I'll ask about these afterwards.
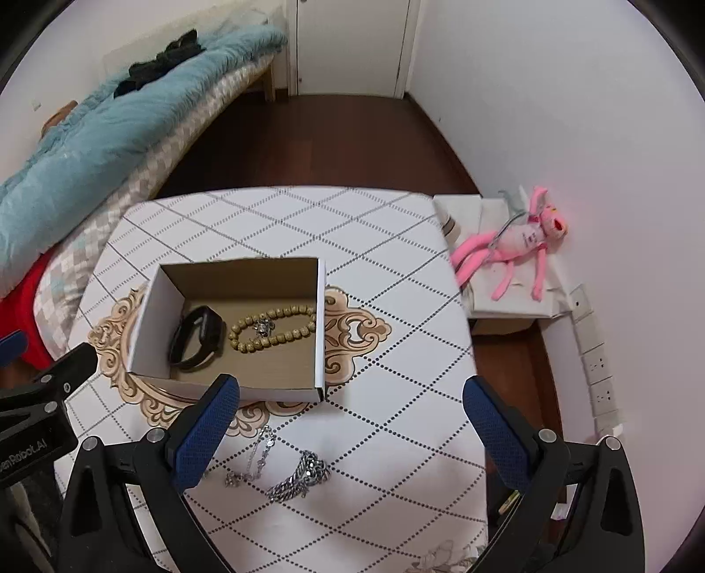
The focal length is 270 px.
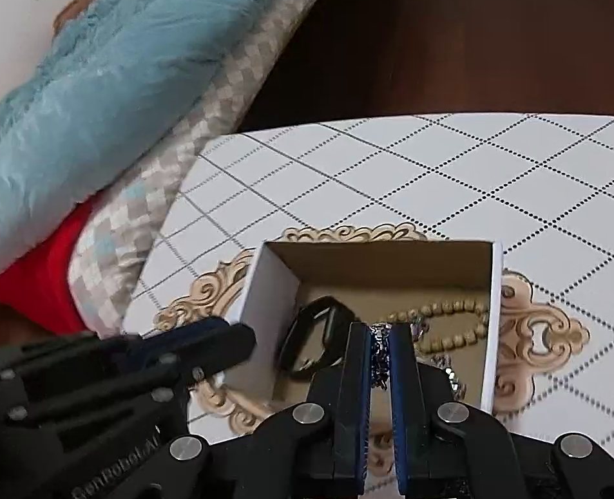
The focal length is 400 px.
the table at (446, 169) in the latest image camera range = 0.357 m.
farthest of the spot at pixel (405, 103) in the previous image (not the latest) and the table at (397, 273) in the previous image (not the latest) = The spot at pixel (405, 103) in the previous image (not the latest).
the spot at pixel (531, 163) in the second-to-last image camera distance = 0.650 m.
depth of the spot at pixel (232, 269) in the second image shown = 0.406 m.
